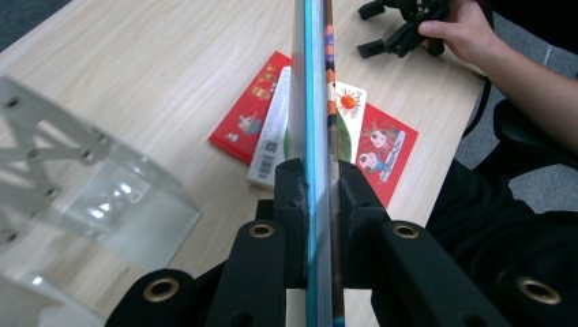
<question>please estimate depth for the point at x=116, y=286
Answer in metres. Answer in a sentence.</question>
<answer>Measured from the camera, the point at x=116, y=286 is 0.32 metres away.</answer>
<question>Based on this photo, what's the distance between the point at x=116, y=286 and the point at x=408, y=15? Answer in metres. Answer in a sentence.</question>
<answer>The estimated distance from the point at x=408, y=15 to the point at x=116, y=286 is 0.53 metres.</answer>
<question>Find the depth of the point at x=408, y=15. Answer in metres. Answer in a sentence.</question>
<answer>Along the camera's viewing axis, the point at x=408, y=15 is 0.45 metres out.</answer>
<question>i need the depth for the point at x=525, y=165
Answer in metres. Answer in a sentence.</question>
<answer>Seen from the camera, the point at x=525, y=165 lies at a depth of 0.55 metres.</answer>
